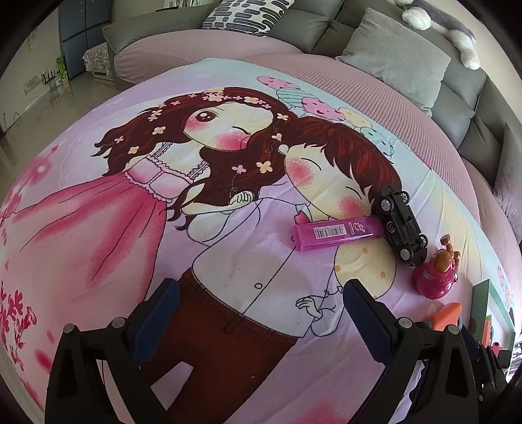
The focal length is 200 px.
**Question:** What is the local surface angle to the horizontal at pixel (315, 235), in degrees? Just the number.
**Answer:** 7

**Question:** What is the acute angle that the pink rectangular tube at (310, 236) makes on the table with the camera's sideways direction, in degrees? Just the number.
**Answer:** 10

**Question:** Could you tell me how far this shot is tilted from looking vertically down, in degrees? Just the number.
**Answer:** 32

